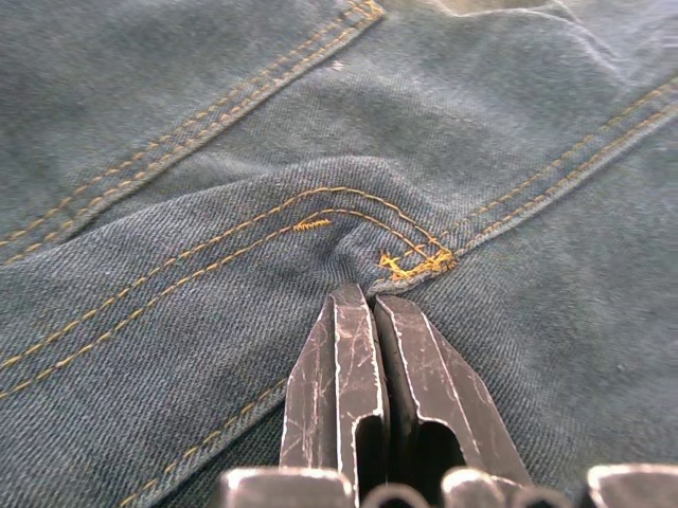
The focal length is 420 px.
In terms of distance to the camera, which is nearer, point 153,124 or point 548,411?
point 548,411

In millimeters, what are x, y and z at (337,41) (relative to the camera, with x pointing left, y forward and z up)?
(0, 135, 69)

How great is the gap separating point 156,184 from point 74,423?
59 millimetres

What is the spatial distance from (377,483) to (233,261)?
60 mm

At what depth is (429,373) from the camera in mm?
66

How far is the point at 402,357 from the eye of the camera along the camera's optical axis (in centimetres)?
6.8

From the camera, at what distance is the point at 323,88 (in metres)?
0.126

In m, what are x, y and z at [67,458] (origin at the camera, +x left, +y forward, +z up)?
(0.052, 0.079, -0.039)

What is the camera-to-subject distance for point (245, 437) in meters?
0.087

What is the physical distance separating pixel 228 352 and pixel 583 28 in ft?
0.502

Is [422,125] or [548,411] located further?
[422,125]

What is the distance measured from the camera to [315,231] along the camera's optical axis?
0.107m

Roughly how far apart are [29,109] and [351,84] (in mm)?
91

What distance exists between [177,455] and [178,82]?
102 mm

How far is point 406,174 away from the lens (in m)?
0.115

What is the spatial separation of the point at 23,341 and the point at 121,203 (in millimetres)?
38

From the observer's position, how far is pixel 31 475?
0.254 ft

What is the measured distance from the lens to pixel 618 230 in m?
0.111

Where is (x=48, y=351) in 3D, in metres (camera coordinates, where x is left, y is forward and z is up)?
(0.063, 0.089, -0.021)

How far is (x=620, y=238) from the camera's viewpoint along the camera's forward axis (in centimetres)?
11.0

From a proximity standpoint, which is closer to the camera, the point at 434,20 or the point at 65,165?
the point at 65,165
